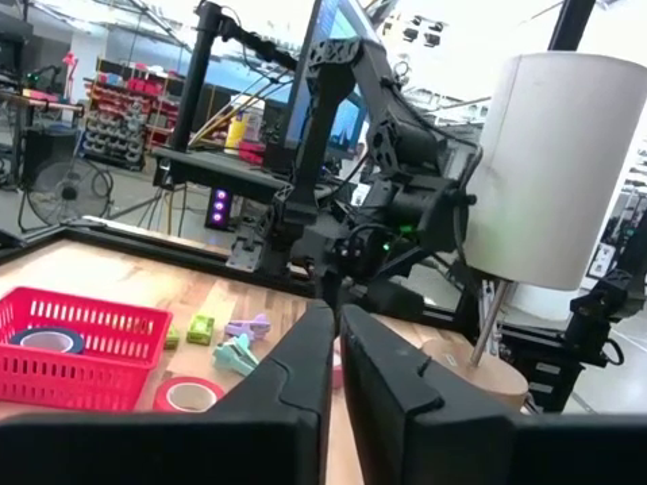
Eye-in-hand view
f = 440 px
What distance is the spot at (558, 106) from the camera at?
Estimated at 45.0 cm.
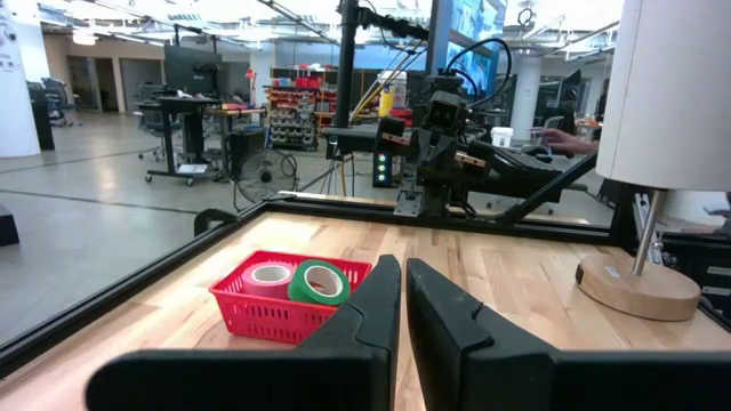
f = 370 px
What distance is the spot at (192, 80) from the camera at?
Estimated at 371.1 cm.
